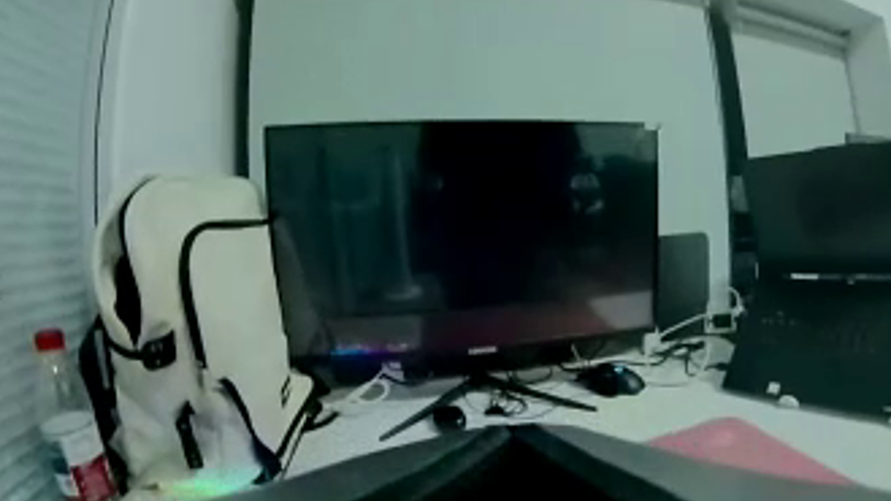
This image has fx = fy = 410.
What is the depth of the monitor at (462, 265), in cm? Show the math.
Real size: about 37.7 cm
Edges: (460, 121), (465, 365)
Size in the image = sqrt((465 - 460)^2 + (365 - 121)^2) = 244 px
Depth = focal length * real size / size in the image = 410 * 37.7 / 244 = 63.3 cm
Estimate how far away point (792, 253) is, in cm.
67.2
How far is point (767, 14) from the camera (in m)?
1.21
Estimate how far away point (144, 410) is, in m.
0.37
